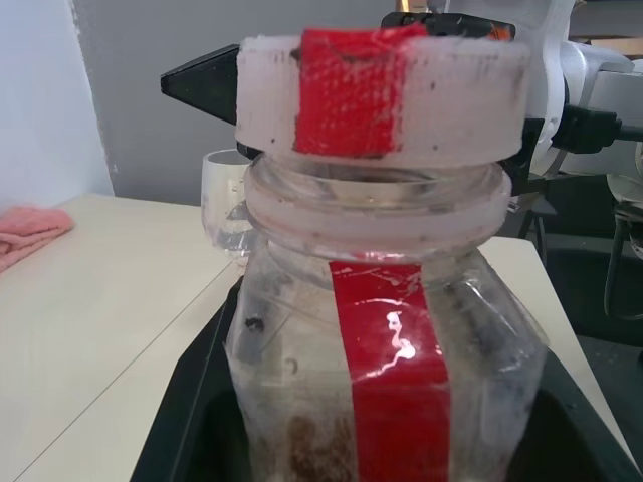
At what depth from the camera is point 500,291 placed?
2.69 inches

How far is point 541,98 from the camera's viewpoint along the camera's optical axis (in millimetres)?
140

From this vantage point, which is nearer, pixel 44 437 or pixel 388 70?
pixel 388 70

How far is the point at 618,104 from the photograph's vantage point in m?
0.16

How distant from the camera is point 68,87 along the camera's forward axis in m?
0.69

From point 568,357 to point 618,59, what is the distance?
10.75 inches

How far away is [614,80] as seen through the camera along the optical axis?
16.0cm

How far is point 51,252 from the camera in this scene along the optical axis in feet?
1.78

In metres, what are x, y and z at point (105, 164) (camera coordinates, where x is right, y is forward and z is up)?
(-0.433, 0.790, 0.164)

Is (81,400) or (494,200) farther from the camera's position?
(81,400)

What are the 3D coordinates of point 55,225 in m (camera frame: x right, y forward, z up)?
(-0.389, 0.574, 0.030)

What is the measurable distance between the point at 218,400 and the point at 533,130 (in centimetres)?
14.2

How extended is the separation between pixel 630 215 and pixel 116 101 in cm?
78.9

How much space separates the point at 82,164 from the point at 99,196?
66 millimetres

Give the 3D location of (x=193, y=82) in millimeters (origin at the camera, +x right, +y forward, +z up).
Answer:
(-43, 132, 55)

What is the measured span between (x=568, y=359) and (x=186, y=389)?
385mm

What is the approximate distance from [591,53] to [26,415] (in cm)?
42.0

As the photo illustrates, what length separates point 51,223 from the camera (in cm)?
57.1

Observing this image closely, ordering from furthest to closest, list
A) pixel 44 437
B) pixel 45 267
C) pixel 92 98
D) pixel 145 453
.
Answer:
pixel 92 98 → pixel 45 267 → pixel 44 437 → pixel 145 453

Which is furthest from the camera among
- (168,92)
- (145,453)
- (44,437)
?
(44,437)

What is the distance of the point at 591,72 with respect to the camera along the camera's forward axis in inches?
6.42

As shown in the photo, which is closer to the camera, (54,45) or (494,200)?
(494,200)

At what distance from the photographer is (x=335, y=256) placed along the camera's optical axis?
6.2 centimetres
